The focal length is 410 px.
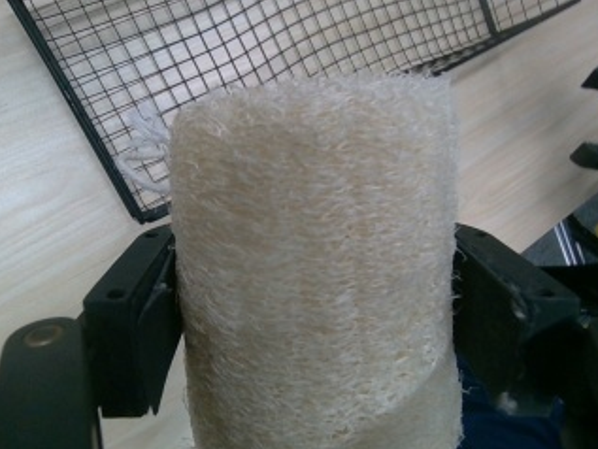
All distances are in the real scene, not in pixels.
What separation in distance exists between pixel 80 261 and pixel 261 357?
226mm

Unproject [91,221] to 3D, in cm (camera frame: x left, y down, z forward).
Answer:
(13.4, -0.2, 25.5)

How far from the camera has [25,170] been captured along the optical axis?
0.778 ft

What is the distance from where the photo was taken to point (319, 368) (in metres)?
0.070

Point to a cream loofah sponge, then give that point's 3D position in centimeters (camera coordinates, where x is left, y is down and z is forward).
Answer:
[315, 272], at (-0.3, 0.8, 6.7)

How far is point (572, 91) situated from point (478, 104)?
0.447ft

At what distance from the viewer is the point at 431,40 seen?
36.4 cm

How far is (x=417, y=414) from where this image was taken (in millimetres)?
75

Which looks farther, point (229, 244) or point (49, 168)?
point (49, 168)

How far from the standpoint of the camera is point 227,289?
0.071 metres

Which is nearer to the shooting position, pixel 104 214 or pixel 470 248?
pixel 470 248

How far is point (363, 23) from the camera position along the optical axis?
334 mm

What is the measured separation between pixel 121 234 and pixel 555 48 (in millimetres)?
455

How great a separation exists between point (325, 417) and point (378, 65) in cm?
32.4

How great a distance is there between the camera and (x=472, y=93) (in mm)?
389

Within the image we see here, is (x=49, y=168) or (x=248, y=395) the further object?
(x=49, y=168)

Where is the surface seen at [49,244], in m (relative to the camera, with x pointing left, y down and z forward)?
(0.156, 0.012, 0.245)

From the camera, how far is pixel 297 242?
0.067 m
